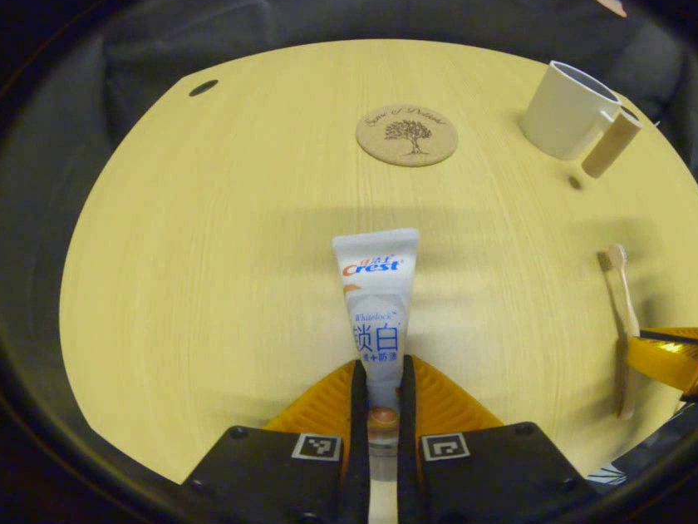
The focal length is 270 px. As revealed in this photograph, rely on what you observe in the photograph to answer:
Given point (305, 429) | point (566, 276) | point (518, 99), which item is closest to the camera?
point (305, 429)

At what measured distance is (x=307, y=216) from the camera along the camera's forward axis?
0.200 metres

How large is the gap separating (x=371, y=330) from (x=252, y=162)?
0.209 meters

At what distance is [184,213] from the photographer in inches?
8.59

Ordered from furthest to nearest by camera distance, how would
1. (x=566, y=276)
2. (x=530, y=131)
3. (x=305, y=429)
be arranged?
(x=530, y=131)
(x=566, y=276)
(x=305, y=429)

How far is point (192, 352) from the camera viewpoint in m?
0.171

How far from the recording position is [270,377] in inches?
6.33

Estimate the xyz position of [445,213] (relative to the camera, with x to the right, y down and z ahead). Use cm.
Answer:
(7.3, -4.2, 19.0)

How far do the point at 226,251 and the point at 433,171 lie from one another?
0.187 meters

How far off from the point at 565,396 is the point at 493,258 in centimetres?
14.4

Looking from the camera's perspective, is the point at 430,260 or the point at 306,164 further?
the point at 306,164

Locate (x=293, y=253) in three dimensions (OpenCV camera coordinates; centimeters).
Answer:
(-4.0, -0.7, 19.1)

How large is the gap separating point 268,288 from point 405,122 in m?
0.216

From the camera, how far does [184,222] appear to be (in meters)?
0.214

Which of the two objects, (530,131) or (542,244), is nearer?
(542,244)

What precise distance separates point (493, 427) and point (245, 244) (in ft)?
0.669

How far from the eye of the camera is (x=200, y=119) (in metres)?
0.282

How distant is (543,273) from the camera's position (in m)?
0.163

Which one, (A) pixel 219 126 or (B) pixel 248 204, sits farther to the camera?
(A) pixel 219 126

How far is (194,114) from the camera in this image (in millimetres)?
294

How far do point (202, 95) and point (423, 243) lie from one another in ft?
1.540

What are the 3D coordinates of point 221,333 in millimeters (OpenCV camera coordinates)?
(-95, 60, 174)

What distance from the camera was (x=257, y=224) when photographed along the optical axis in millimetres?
203
